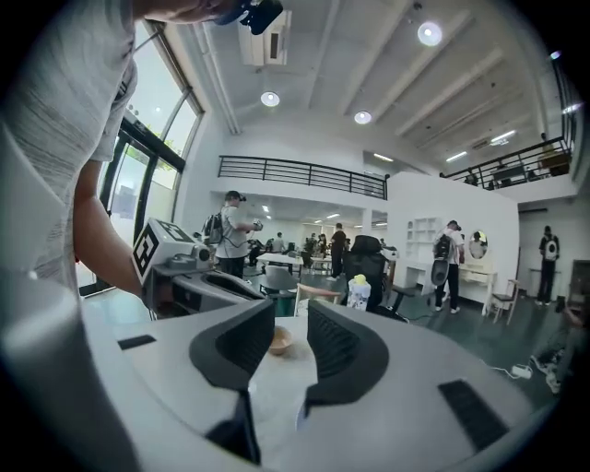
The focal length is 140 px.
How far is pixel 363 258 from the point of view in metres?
1.387

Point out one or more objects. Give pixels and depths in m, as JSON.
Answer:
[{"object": "bowl", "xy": [279, 343], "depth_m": 0.408}]

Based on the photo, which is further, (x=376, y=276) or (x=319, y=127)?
(x=319, y=127)

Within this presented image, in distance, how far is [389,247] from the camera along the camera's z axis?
12.578ft

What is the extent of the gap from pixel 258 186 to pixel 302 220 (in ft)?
9.949

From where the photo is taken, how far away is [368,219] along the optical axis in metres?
4.437

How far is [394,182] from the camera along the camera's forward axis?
409.0cm

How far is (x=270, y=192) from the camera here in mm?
4113

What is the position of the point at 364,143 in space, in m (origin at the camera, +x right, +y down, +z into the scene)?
(2.790, -3.509, 4.548)

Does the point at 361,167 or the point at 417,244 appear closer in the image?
the point at 417,244

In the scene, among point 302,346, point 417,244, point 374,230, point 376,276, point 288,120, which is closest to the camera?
point 302,346

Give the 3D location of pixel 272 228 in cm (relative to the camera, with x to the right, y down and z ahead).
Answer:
(-98.1, -22.0, 645.7)

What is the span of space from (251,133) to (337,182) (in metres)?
3.481

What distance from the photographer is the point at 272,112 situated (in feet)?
13.604

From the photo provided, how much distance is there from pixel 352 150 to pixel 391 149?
200.5cm

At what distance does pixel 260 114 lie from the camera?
4126 mm

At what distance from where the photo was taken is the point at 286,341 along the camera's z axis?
0.405 m

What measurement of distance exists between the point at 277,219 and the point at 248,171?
108.94 inches
